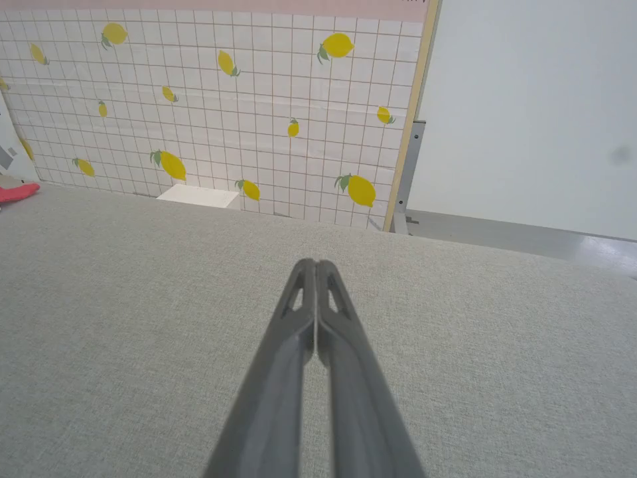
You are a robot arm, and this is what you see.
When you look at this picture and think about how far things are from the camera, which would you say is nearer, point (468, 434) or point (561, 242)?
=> point (468, 434)
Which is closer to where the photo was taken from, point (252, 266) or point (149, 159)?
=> point (252, 266)
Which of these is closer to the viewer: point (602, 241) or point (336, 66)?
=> point (336, 66)
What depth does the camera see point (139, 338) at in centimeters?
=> 26.7
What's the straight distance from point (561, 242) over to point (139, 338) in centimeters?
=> 127.9
